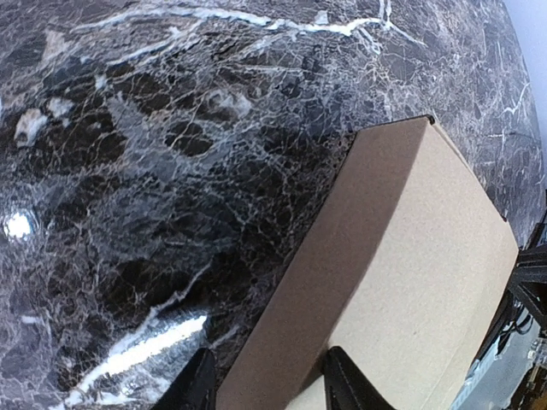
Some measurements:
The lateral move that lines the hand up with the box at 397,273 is 4.9 cm right.
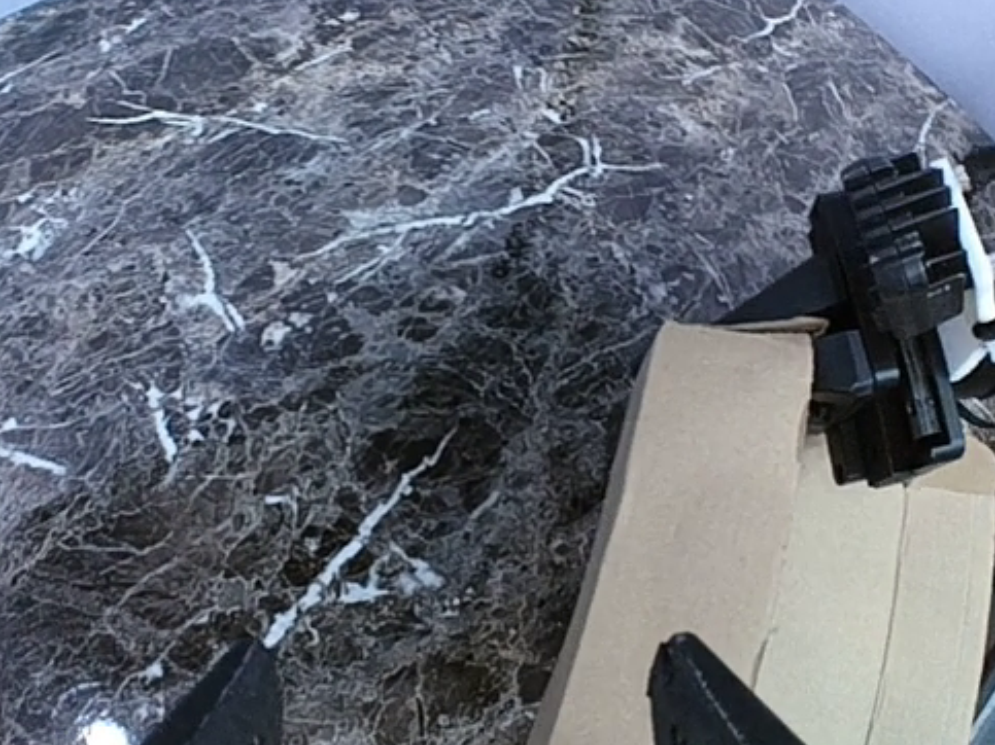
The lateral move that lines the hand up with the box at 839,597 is 15.7 cm right.
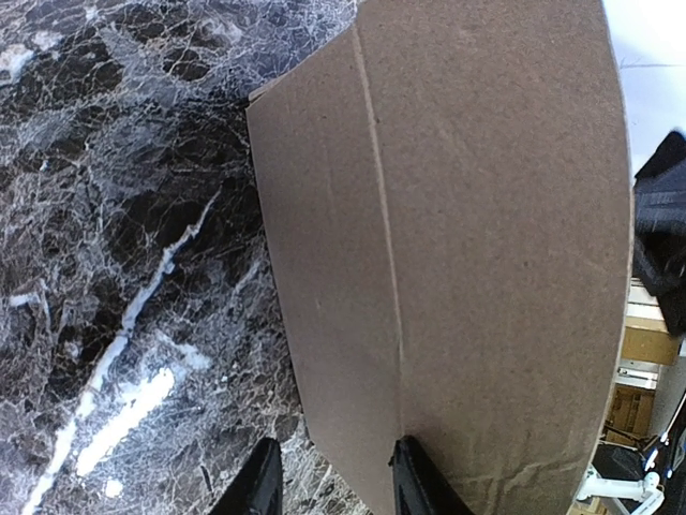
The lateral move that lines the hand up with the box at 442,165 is 1.7 cm right.
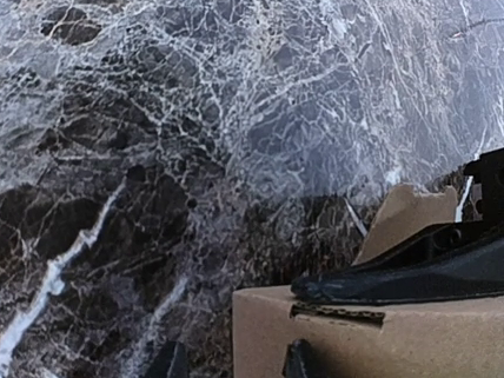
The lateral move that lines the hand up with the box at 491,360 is 4.3 cm right.
